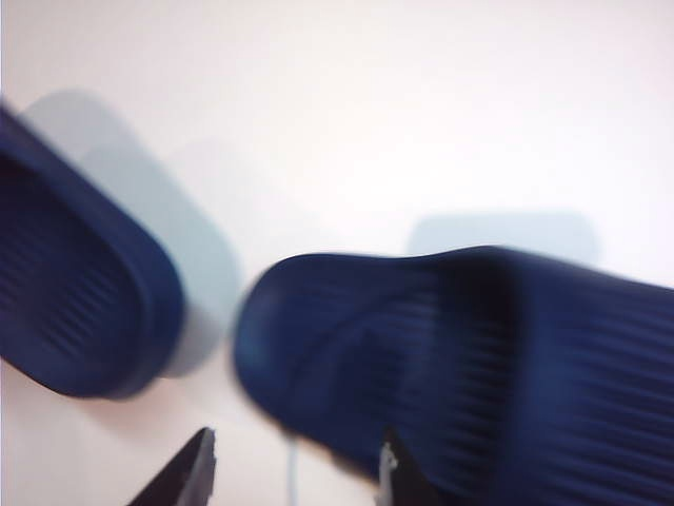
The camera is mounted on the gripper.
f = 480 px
**Question:** Please estimate how far the spot at pixel column 356, row 80 lies from the spot at pixel column 250, row 233. (in mm) Leave out the unit.
**Answer:** 113

**Question:** Give the depth of the spot at pixel column 411, row 61 relative to the camera. (in mm) Leave out the unit.
**Answer:** 277

**Question:** Between the spot at pixel column 356, row 80 and the spot at pixel column 648, row 154, which is further from where the shot was taken?
**Answer:** spot at pixel column 356, row 80

**Question:** Would you say the spot at pixel column 35, row 472 lies more than 100 millimeters from where the camera is? (Y/N)
**Answer:** Y

**Question:** From the camera, how far is the spot at pixel column 421, row 57 in mm? Leave out the unit.
**Answer:** 275

**Question:** Estimate, in the real 3D scene, the distance from the spot at pixel column 648, row 154 to the spot at pixel column 421, row 57. (in mm) Leave out the unit.
**Answer:** 129

